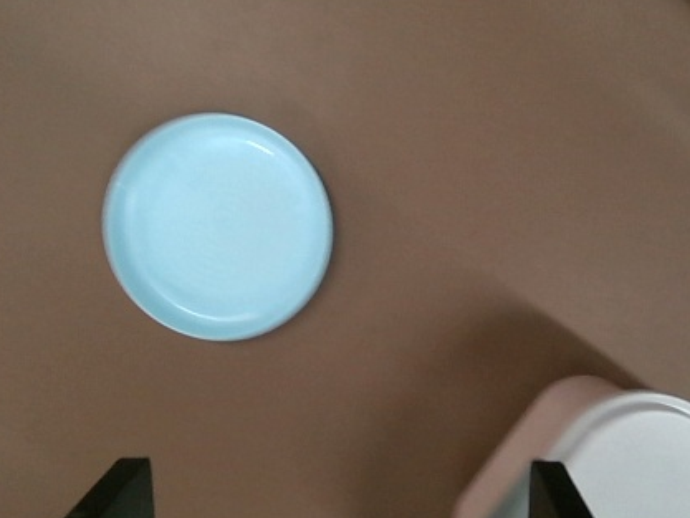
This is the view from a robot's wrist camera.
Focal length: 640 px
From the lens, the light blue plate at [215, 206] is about 536 mm away.
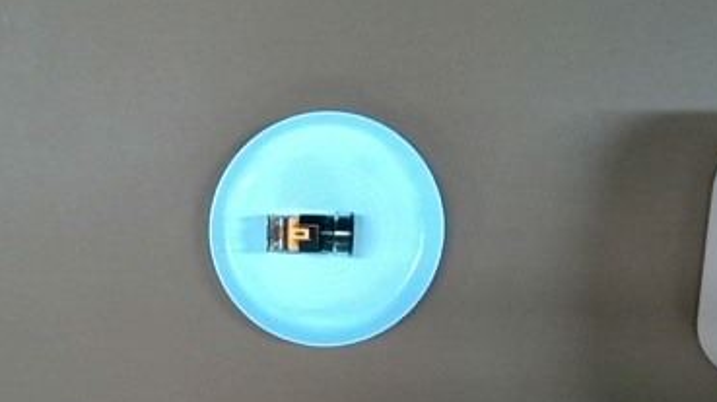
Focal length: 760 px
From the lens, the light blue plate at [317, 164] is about 601 mm away.
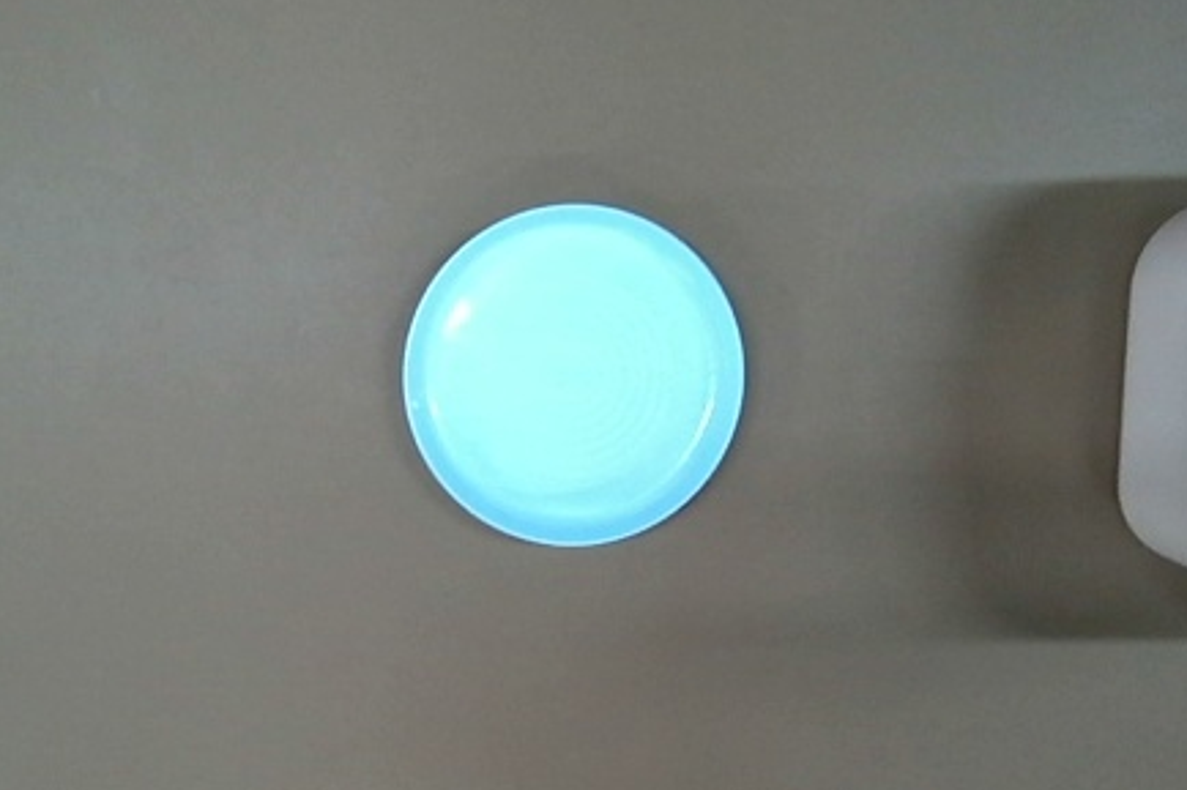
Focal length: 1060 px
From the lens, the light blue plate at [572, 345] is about 588 mm away.
